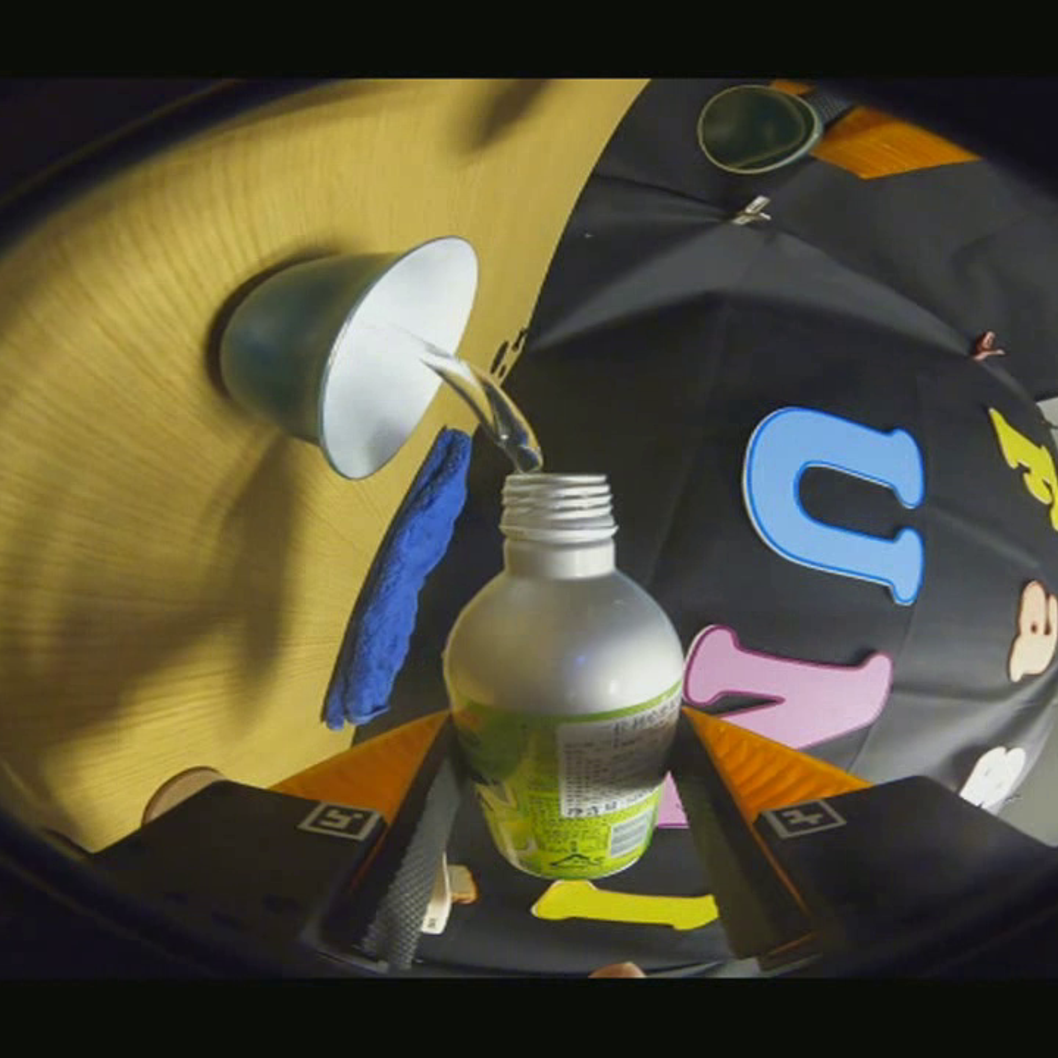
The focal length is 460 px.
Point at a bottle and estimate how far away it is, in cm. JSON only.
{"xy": [560, 641], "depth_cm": 9.4}
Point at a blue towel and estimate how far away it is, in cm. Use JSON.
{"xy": [418, 538], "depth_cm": 41.4}
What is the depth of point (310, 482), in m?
0.20
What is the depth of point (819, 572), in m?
0.50
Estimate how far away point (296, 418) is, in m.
0.09
